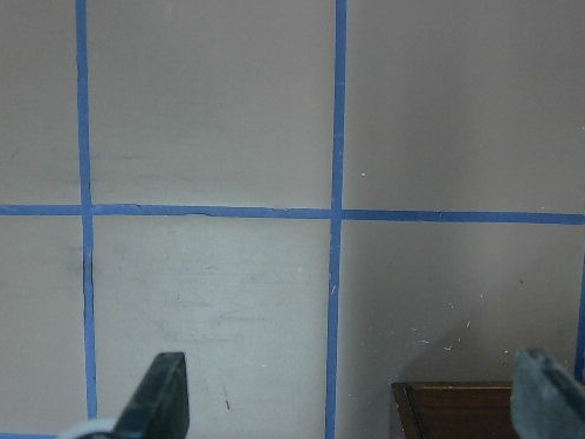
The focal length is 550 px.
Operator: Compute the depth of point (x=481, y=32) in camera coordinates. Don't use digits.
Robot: Forty-nine centimetres.
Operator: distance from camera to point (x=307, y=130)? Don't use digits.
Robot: Fifty-one centimetres.
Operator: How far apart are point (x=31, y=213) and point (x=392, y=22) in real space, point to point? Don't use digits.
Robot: Thirty-eight centimetres.
